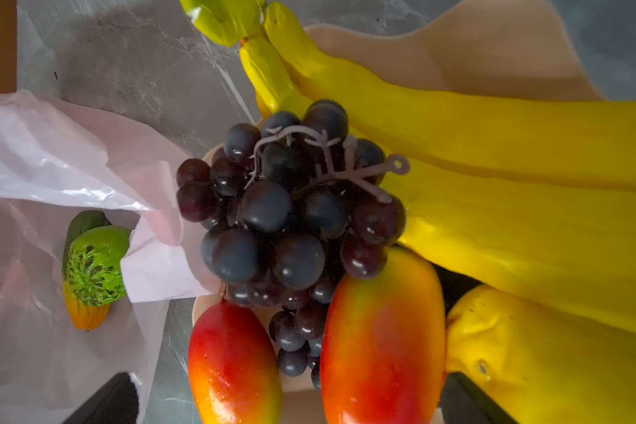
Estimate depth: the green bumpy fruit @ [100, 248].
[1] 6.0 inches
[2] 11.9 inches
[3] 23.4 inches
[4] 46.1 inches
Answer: 2
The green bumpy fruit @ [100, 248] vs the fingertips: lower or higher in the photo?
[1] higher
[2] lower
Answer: 1
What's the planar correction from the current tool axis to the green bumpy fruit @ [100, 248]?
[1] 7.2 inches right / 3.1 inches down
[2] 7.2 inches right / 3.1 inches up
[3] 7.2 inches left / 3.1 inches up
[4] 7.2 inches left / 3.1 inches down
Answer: 4
